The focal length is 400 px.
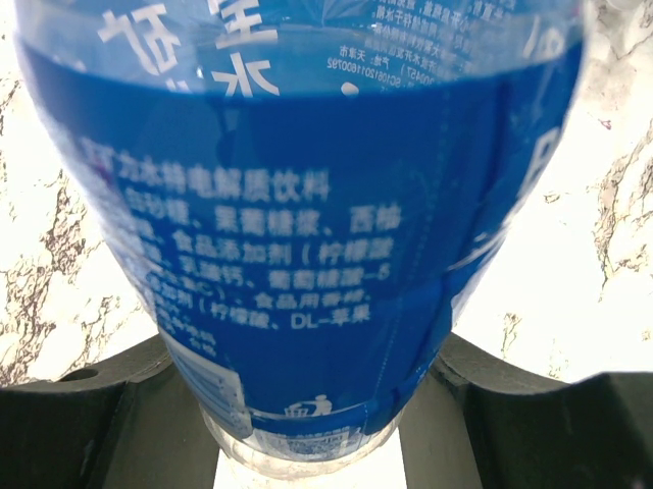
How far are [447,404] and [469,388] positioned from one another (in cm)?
1.3

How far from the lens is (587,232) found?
0.279 metres

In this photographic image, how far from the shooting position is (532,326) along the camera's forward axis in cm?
27.1

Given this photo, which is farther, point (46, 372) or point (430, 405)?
point (46, 372)

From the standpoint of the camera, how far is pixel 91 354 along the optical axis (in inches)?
9.65

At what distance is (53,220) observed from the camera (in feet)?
0.813

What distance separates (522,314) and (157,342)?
9.76 inches

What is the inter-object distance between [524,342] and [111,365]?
0.263 metres

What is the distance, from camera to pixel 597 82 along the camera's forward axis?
286 millimetres

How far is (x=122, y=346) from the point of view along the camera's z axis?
24.6 cm

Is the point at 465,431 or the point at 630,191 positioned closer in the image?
the point at 465,431

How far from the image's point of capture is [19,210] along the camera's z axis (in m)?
0.246

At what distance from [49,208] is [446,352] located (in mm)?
261

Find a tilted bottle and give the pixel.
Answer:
(305,256)

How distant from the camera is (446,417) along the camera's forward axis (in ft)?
0.253

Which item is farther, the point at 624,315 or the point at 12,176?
the point at 624,315

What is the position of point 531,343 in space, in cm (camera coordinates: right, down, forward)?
(13.8, 6.4, 27.0)

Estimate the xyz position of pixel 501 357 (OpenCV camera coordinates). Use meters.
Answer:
(0.116, 0.072, 0.267)
